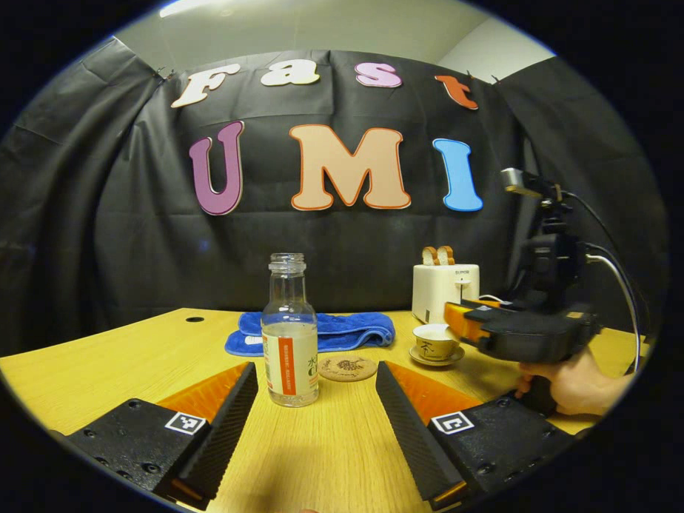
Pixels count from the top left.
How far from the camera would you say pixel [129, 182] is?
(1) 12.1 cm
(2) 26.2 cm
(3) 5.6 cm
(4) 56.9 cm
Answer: (4)
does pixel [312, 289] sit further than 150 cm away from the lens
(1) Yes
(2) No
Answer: (2)
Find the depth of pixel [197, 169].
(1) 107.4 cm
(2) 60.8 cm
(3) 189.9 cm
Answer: (2)
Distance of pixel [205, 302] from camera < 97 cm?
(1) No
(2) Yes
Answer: (2)
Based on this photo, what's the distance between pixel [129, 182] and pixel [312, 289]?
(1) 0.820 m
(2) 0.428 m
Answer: (1)
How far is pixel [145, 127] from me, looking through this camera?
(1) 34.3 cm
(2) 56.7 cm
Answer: (2)
